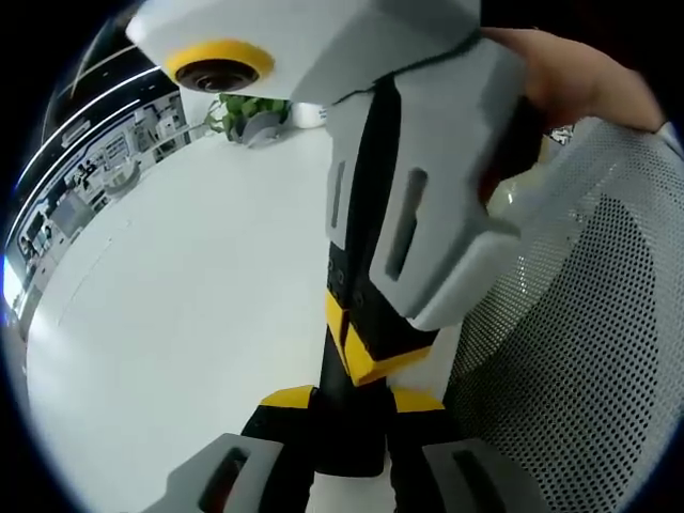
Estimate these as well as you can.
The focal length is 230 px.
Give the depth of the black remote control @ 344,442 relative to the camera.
Roughly 8.2 cm from the viewpoint.
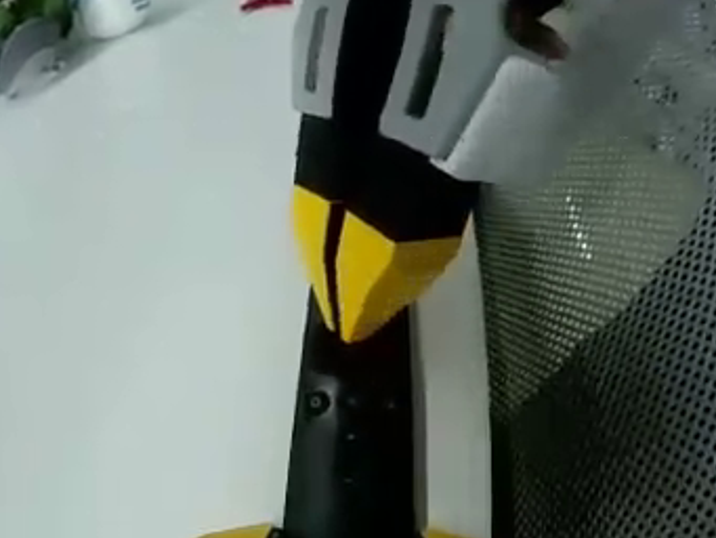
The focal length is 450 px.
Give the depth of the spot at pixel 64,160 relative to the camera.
Roughly 26.8 cm from the viewpoint.
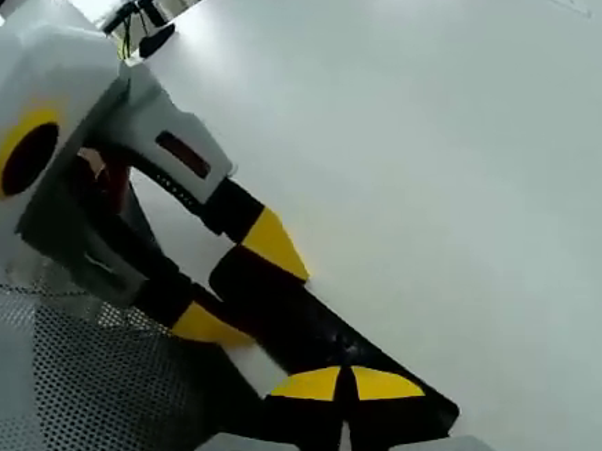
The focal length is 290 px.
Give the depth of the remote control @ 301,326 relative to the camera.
Roughly 13.7 cm from the viewpoint.
